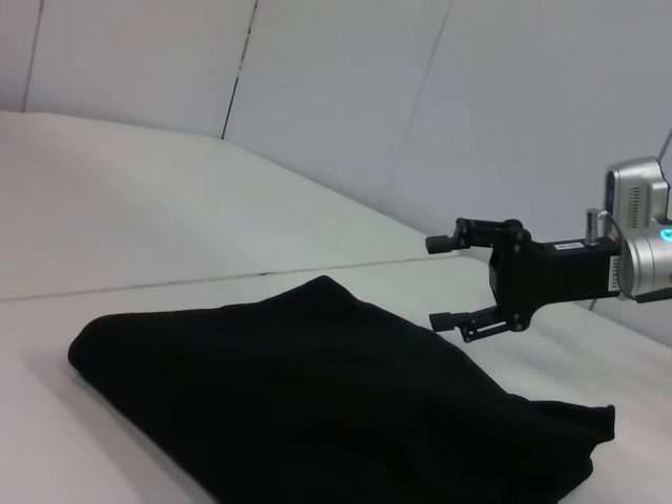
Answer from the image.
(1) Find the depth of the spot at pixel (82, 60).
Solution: 970mm
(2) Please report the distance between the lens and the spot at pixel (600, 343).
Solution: 754mm
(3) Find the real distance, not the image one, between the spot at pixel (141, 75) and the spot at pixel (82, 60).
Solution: 98mm
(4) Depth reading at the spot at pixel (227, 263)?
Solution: 613mm
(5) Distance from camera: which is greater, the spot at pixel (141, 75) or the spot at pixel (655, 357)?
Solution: the spot at pixel (141, 75)
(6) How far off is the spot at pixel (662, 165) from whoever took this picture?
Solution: 829mm
